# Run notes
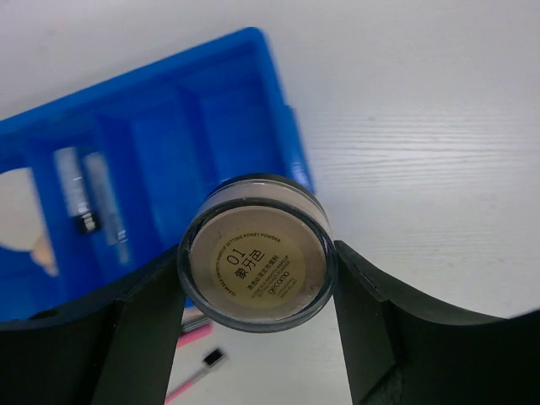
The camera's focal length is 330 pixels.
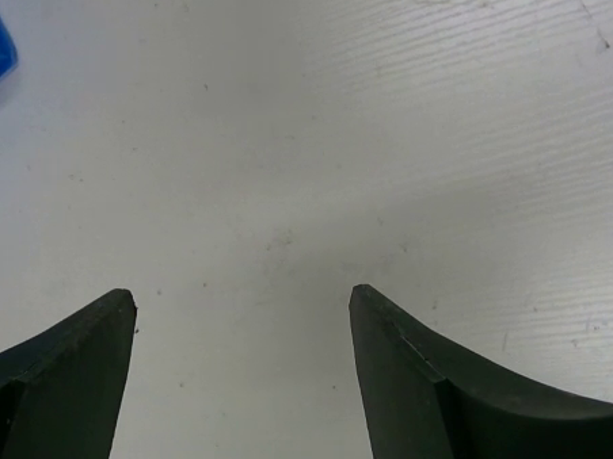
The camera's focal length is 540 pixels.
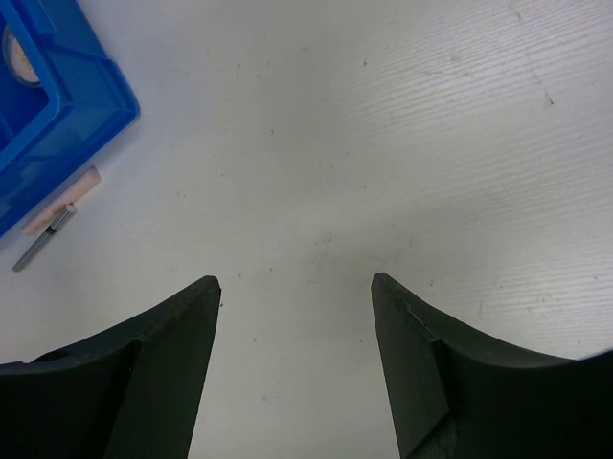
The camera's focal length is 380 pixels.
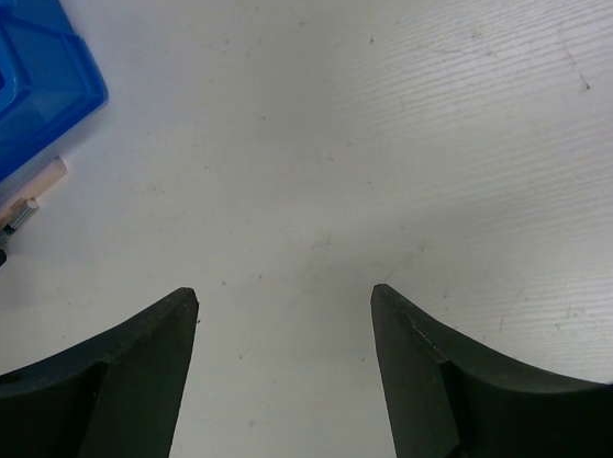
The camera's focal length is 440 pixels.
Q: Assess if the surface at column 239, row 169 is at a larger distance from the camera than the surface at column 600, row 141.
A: Yes
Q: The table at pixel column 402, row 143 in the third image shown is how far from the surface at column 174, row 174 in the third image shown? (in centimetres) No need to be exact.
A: ~20cm
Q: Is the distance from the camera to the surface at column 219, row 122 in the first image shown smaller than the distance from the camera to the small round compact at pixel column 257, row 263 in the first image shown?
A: No
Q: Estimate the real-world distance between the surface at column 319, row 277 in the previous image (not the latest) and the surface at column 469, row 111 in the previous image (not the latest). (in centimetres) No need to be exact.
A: ~17cm
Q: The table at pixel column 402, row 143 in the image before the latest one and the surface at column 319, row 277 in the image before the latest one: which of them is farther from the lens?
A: The surface at column 319, row 277 in the image before the latest one
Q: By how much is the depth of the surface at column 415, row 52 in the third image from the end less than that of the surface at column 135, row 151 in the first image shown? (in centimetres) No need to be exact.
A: 9cm
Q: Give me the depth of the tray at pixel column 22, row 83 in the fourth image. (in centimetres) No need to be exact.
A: ~27cm
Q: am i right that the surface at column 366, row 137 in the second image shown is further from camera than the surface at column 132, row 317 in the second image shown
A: Yes
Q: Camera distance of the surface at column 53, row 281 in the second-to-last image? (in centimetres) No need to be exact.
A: ~43cm
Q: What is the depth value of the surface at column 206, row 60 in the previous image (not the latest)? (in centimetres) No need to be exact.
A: ~31cm
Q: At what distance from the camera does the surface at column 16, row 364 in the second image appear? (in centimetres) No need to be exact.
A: ~9cm
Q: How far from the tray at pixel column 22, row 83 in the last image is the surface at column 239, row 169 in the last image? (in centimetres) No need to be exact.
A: ~15cm
